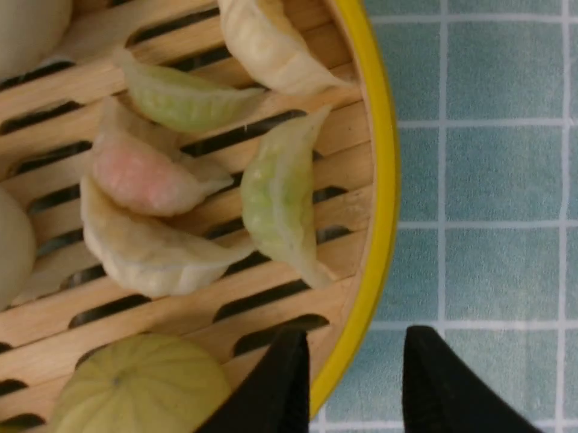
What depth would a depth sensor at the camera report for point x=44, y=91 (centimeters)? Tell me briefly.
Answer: Depth: 18.6 centimetres.
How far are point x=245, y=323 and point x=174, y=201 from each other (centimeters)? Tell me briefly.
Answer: It's about 5.0 centimetres.
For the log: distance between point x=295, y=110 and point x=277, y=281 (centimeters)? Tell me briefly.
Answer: 5.9 centimetres
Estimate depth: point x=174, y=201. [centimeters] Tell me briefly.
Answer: 17.4 centimetres, roughly.
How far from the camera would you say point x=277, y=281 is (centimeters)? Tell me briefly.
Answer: Roughly 18.9 centimetres from the viewpoint.
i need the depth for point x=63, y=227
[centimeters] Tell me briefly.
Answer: Estimated at 19.0 centimetres.
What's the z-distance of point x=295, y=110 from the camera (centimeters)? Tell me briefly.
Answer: The camera is 18.7 centimetres from point x=295, y=110.
